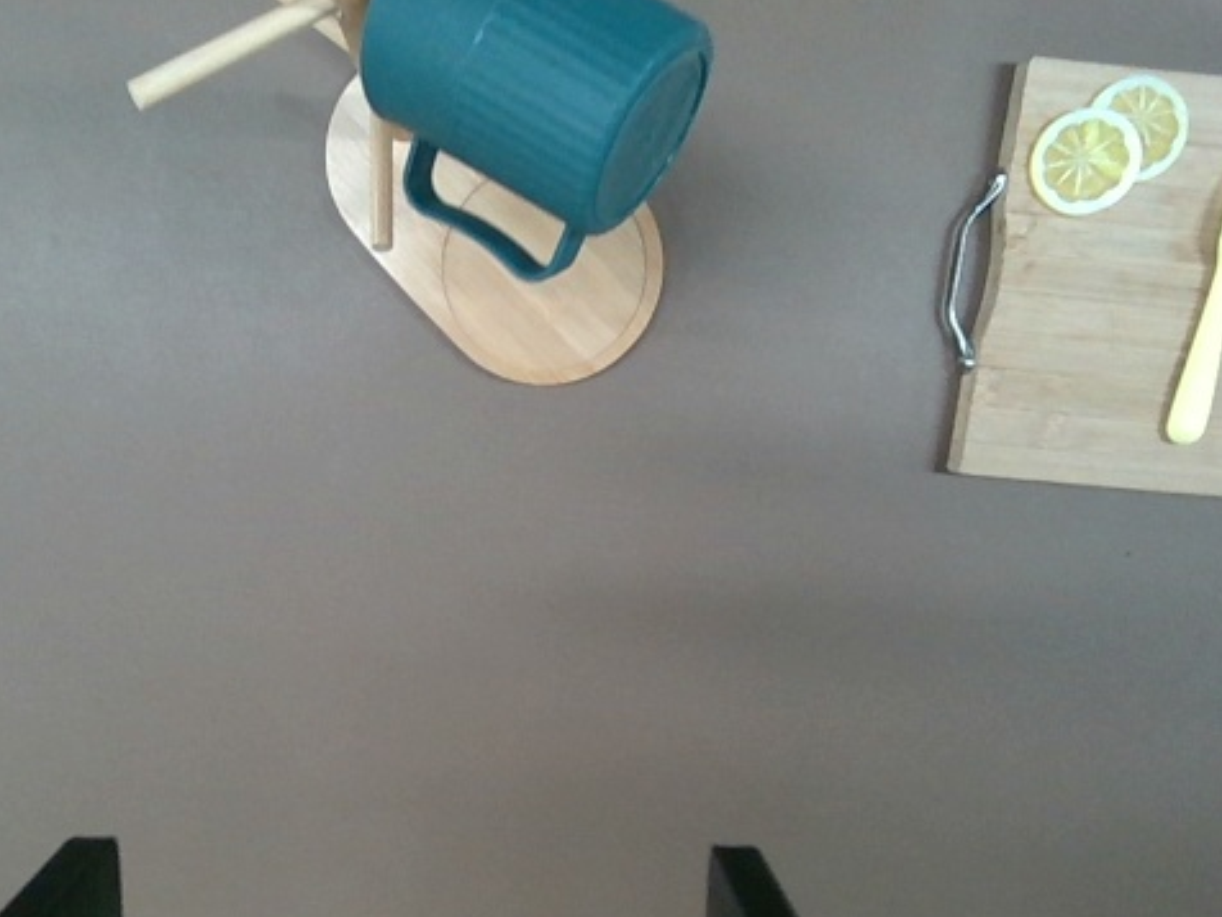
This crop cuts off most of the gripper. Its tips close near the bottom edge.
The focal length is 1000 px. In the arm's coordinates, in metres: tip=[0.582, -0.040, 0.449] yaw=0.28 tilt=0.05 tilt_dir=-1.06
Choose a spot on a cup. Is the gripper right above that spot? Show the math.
Cup: pixel (527, 62)
Spot straight below the gripper: (455, 522)
Offset right in the picture: about 0.031 m
Offset up in the picture: about 0.186 m
Picture right, in the arm's axes = (cos(yaw), sin(yaw)) = (cos(0.28), sin(0.28)) = (0.961, 0.276)
Picture up, in the arm's axes = (-sin(yaw), cos(yaw)) = (-0.276, 0.961)
Move = offset right * picture right + offset up * picture up = 0.031 * (0.961, 0.276) + 0.186 * (-0.276, 0.961) = (-0.022, 0.187) m
Target = tip + move = (0.582, -0.040) + (-0.022, 0.187) = (0.560, 0.147) m
Distance to move = sqrt((-0.022)^2 + 0.187^2) = 0.188 m
Lined up (within 0.02 m)? 0.188 >= 0.02, so no
